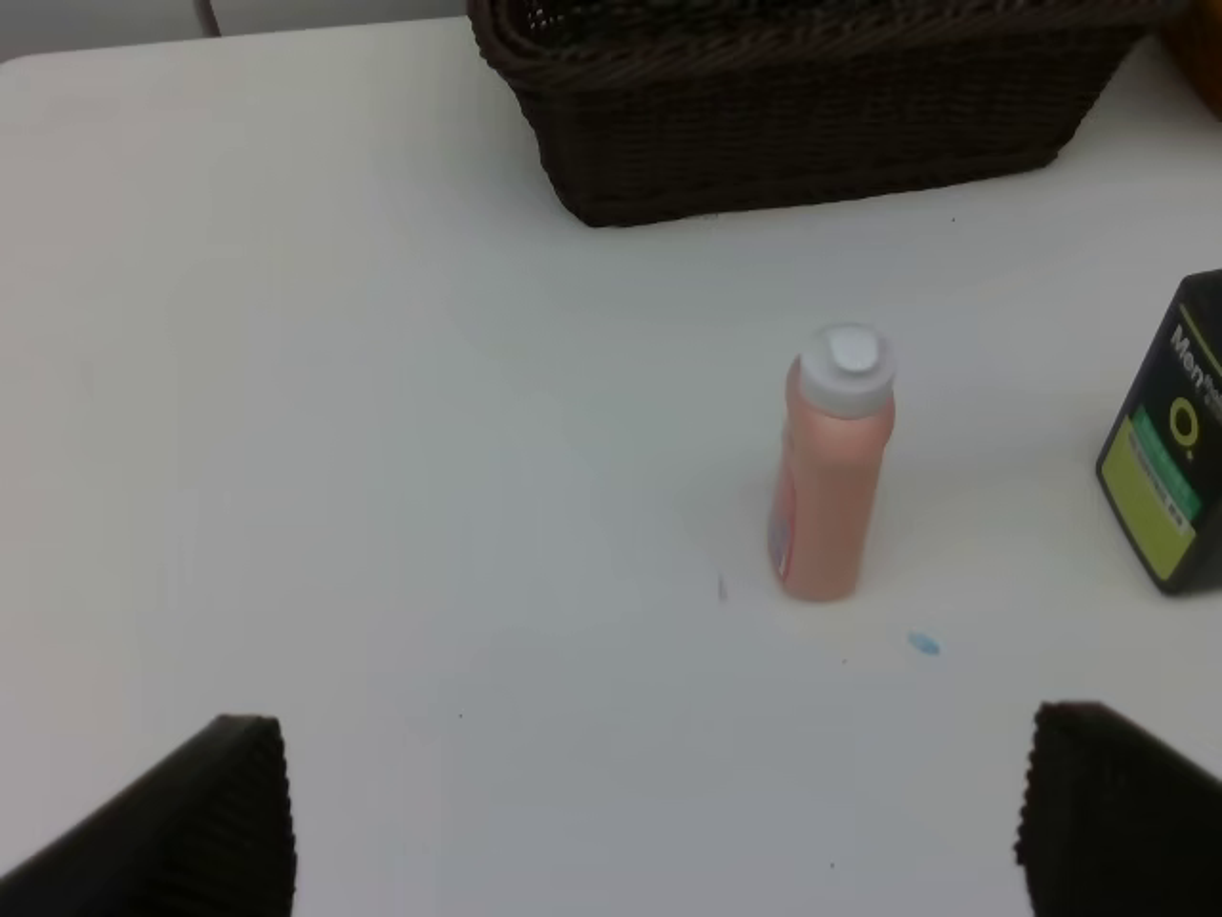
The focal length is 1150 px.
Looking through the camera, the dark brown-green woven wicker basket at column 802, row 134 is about 20.8 inches away.
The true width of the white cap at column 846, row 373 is 1.1 inches.
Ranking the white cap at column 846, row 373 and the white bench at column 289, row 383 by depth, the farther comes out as the white bench.
